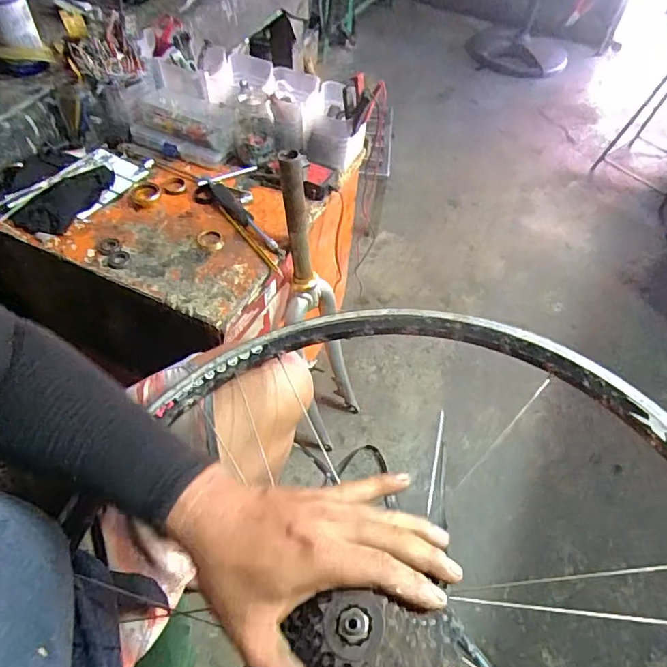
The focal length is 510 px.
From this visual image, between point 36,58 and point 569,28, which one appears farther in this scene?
point 569,28

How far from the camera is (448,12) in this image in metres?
2.192

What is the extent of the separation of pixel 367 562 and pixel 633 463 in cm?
100.2

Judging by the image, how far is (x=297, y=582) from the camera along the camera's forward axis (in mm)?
316

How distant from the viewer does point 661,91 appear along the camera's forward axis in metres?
1.635

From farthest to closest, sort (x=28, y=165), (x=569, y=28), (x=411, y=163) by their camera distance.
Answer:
1. (x=569, y=28)
2. (x=411, y=163)
3. (x=28, y=165)

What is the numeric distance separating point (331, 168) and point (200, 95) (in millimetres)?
263

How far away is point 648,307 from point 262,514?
54.32 inches

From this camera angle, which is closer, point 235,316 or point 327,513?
point 327,513

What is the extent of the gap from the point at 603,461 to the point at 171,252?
3.240ft

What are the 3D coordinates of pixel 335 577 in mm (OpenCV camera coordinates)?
(1, 152, 317)

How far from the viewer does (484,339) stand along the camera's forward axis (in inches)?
19.21

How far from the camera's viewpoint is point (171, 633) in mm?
594

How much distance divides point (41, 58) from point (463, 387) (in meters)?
1.016

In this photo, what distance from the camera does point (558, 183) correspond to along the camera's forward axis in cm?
164.9

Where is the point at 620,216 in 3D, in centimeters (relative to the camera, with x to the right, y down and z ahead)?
(89.8, -36.5, 159.7)

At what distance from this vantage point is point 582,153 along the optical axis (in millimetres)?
1759

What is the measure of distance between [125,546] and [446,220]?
1.275m

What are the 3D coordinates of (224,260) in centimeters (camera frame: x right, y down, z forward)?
(-15.3, -10.3, 71.5)

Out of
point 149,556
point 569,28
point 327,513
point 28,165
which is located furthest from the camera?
point 569,28

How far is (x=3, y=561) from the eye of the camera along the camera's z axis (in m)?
0.322

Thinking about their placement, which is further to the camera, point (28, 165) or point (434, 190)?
point (434, 190)

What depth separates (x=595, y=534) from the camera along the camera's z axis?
3.118 ft
